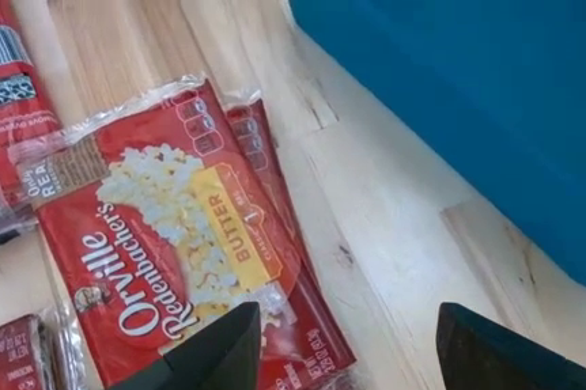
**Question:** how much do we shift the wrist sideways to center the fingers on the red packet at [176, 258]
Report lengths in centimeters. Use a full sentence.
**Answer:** The off-center distance of the red packet at [176, 258] from the gripper centerline is 7.2 cm left.

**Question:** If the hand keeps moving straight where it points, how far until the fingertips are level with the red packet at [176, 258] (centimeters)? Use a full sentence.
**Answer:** The along-axis distance from the fingertips to the red packet at [176, 258] works out to 8.9 cm.

